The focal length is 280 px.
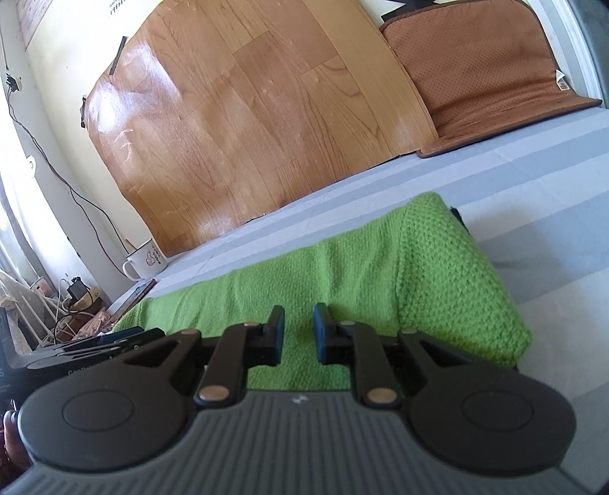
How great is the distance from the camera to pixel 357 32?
32.2 cm

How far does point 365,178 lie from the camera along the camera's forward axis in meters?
0.396

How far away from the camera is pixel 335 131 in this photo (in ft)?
1.381

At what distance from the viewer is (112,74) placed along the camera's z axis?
44.5cm

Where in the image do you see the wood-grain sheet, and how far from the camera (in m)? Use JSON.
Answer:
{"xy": [267, 114], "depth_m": 0.427}

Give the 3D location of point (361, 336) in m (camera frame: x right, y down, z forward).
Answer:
(0.019, 0.027, 0.088)

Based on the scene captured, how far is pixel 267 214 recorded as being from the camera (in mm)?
523

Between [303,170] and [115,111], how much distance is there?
48.4cm

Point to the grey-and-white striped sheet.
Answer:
(533, 183)

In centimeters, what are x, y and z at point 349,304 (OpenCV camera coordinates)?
(2.3, 2.6, 13.9)

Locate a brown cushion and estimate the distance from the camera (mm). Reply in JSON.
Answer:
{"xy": [476, 65], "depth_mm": 298}

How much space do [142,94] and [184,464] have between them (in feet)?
2.144

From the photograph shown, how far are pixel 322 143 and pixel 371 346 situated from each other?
16.19 inches

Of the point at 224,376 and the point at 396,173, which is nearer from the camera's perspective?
the point at 224,376

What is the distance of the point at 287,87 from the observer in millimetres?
396

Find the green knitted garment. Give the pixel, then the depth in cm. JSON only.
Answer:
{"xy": [343, 267], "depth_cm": 16.1}

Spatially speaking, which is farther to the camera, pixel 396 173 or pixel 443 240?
pixel 396 173

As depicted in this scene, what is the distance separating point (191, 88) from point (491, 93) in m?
0.515

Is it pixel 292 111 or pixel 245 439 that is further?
pixel 292 111

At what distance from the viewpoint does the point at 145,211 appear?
0.620 m

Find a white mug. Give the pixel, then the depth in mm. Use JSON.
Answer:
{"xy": [145, 261], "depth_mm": 603}

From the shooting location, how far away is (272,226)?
43.6 cm
